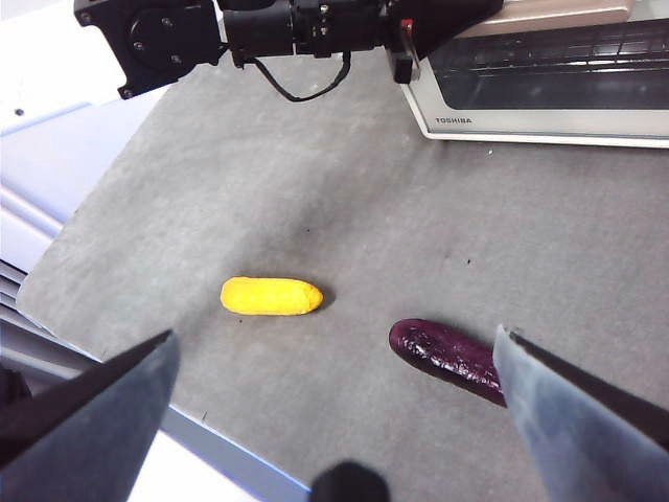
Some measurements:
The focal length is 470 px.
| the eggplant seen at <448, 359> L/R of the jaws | right |
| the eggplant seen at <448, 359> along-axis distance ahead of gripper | 22.1 centimeters |
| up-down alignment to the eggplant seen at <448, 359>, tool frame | down by 15.8 centimeters |
